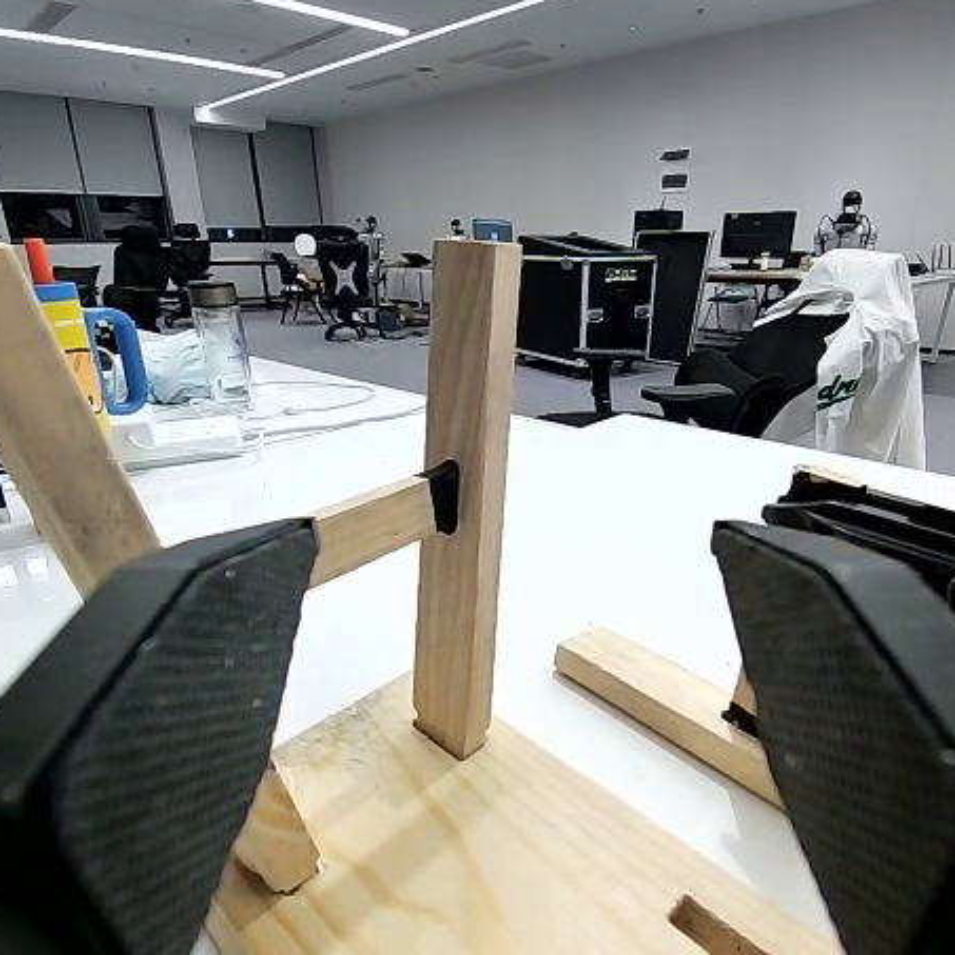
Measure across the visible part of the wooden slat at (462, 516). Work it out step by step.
True size ≈ 21.4 cm
Opposite edges: (450, 750), (478, 243)
Size in pixels = sqrt((478 - 450)^2 + (750 - 243)^2) = 508 px
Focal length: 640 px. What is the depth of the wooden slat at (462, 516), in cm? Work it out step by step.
Depth = focal length * true size / size in pixels = 640 * 21.4 / 508 = 27.0 cm
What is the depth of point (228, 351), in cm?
93.6
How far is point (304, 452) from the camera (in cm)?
76.1
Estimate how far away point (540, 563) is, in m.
0.489
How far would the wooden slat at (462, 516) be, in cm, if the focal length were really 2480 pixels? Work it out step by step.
Depth = focal length * true size / size in pixels = 2480 * 21.4 / 508 = 104.5 cm
